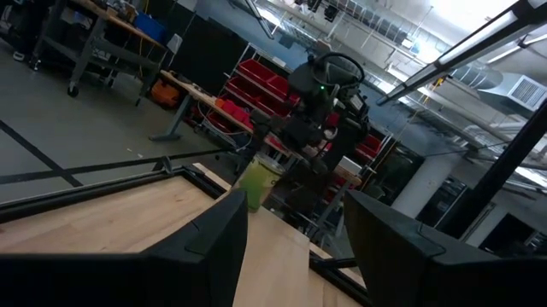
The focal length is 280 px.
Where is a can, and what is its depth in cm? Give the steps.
Pixel: (262, 173)
Edges: (243, 173), (270, 191)
Size in pixels = √((270 − 243)² + (191 − 173)²) = 32 px
Actual size ≈ 6.2 cm
Depth = focal length × actual size ÷ size in pixels = 280 × 6.2 ÷ 32 = 54.2 cm
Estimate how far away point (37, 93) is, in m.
2.63
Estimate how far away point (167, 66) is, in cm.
388.4
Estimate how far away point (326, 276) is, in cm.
78.9
